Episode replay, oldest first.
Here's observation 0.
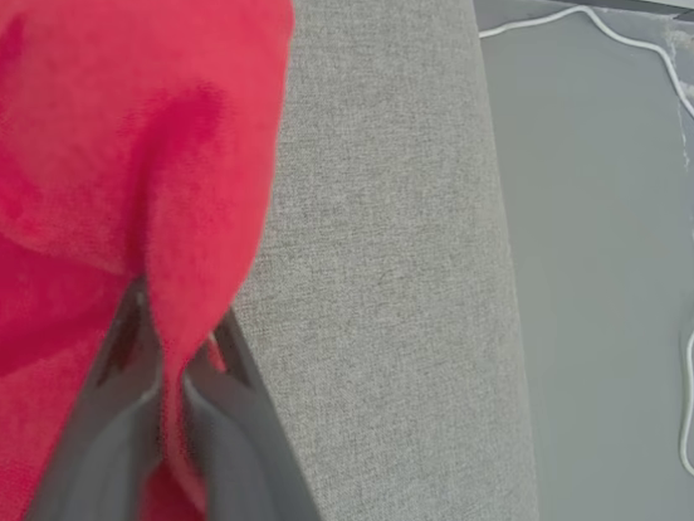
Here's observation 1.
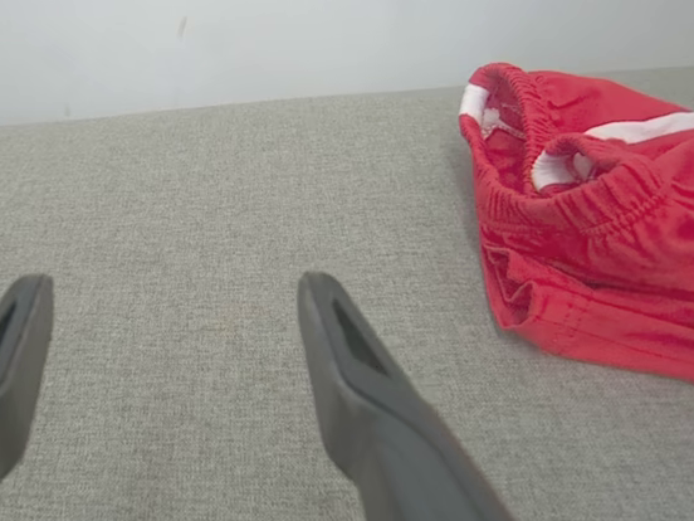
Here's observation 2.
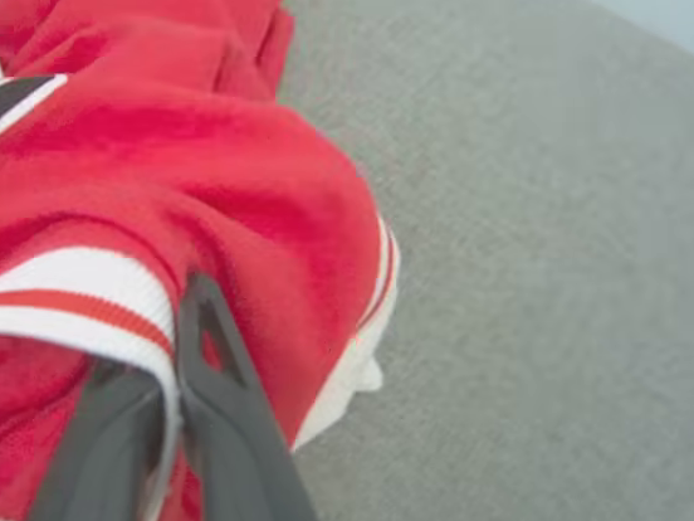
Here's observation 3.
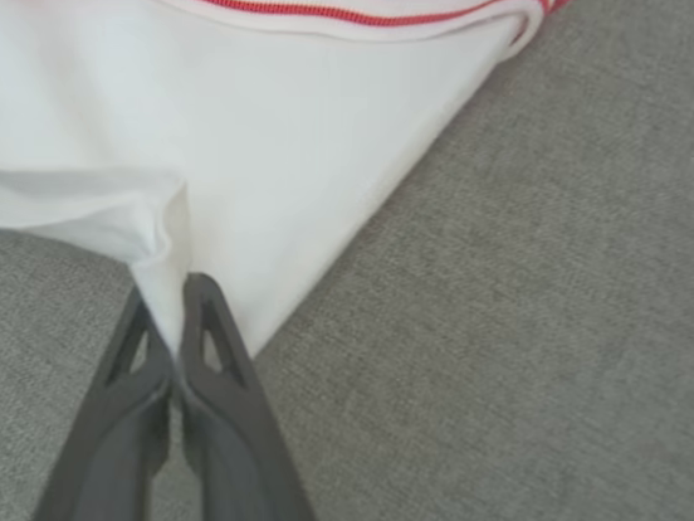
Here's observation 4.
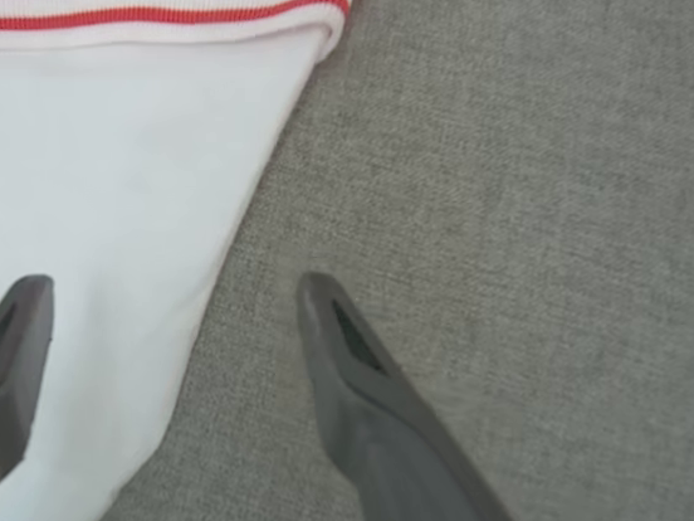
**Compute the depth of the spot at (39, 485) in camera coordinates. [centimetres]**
11.2

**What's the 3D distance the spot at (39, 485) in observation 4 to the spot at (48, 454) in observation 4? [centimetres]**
0.6

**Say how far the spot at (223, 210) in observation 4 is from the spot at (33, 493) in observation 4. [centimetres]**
6.7

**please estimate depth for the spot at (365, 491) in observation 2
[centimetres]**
17.4

